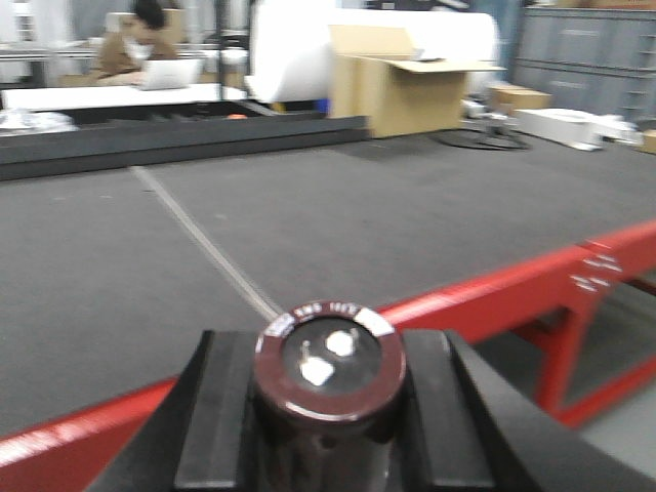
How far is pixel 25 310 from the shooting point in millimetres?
714

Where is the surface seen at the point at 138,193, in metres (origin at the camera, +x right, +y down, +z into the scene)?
(-0.457, -0.082, 1.222)

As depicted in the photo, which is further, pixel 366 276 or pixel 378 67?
pixel 378 67

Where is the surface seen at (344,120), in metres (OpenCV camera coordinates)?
(0.050, -0.340, 1.611)

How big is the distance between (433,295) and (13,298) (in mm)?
627

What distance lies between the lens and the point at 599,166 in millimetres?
1292

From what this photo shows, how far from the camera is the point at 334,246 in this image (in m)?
0.957

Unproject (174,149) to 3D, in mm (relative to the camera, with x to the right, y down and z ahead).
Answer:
(-432, -219, 1425)

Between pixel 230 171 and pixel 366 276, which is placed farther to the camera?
pixel 230 171

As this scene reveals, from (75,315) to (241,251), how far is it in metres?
0.298

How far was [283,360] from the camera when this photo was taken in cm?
9.6

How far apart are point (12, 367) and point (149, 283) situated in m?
0.230

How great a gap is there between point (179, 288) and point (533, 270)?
1.844 feet

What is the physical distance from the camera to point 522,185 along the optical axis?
115.7cm

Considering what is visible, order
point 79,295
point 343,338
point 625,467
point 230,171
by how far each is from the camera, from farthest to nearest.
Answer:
point 230,171 → point 79,295 → point 343,338 → point 625,467

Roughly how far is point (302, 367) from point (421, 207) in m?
1.052

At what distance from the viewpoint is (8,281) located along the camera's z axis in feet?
2.669

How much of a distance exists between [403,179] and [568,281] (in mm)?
525

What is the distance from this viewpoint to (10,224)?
1022 millimetres

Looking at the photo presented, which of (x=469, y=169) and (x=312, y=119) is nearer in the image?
(x=469, y=169)

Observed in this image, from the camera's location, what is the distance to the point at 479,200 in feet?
3.632

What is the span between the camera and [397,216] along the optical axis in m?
1.092

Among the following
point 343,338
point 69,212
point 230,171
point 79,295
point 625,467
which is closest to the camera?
point 625,467
